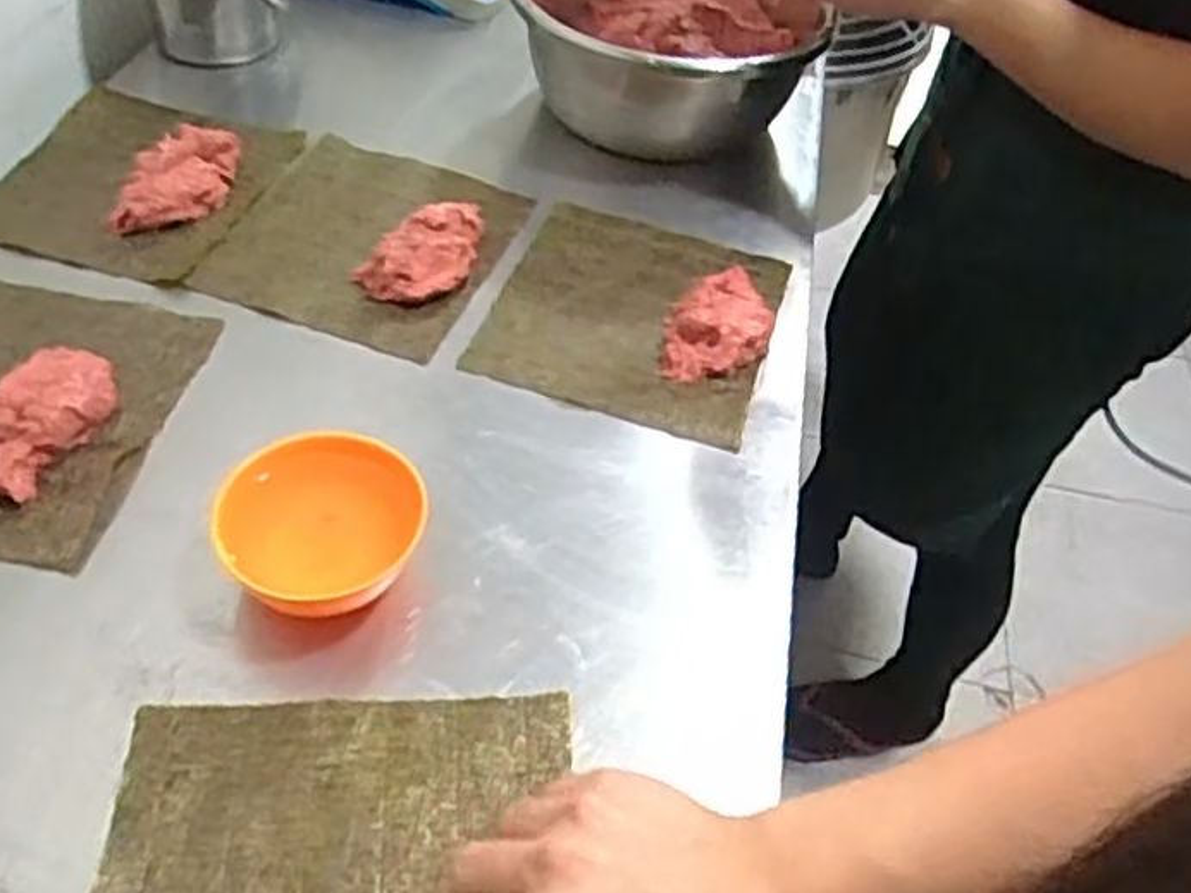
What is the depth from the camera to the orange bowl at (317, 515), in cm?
56.4
